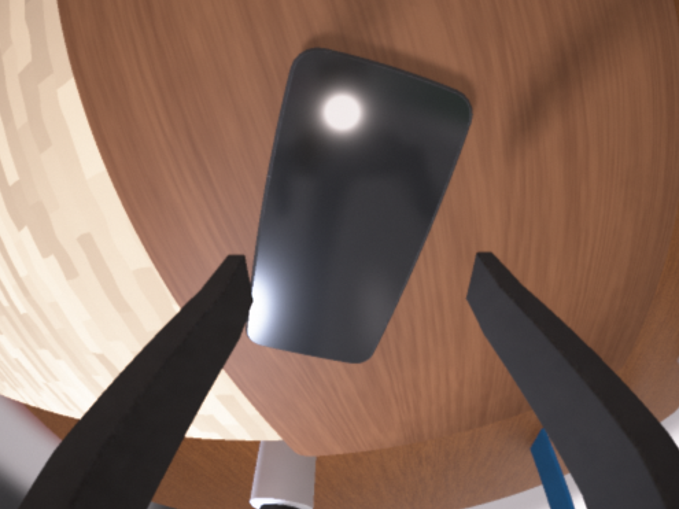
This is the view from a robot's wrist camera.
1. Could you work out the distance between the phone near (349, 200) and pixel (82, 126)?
Around 14.8 cm.
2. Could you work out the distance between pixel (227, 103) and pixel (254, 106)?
Around 1.2 cm.
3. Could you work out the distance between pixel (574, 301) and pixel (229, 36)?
Around 24.6 cm.
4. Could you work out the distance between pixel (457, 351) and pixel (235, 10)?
Around 22.2 cm.
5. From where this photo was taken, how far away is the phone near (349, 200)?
The camera is 12.9 cm from the phone near (349, 200).
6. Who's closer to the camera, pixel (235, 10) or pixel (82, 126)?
Should be pixel (235, 10).
